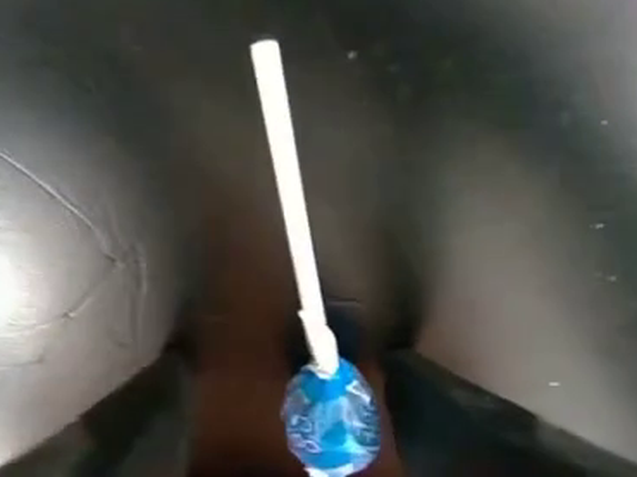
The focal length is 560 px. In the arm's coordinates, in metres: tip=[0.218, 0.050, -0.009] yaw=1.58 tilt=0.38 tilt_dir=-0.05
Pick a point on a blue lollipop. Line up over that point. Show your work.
Blue lollipop: pixel (329, 412)
Going straight down, the gripper lands at: (292, 376)
Offset right in the image ≈ 0.006 m
Offset up in the image ≈ 0.006 m, ignoring height (the point only appears below the landing spot because of the viewpoint)
Image right, in the arm's axes = (cos(yaw), sin(yaw)) = (cos(1.58), sin(1.58)) = (-0.009, 1.000)
Image up, in the arm's axes = (-sin(yaw), cos(yaw)) = (-1.000, -0.009)
Move = offset right * image right + offset up * image up = 0.006 * (-0.009, 1.000) + 0.006 * (-1.000, -0.009) = (-0.006, 0.006) m
Goal = tip + move = (0.218, 0.050) + (-0.006, 0.006) = (0.212, 0.056) m
Distance to move = sqrt((-0.006)^2 + 0.006^2) = 0.008 m
Lined up to begin with (within 0.02 m)? 0.008 < 0.02, so yes
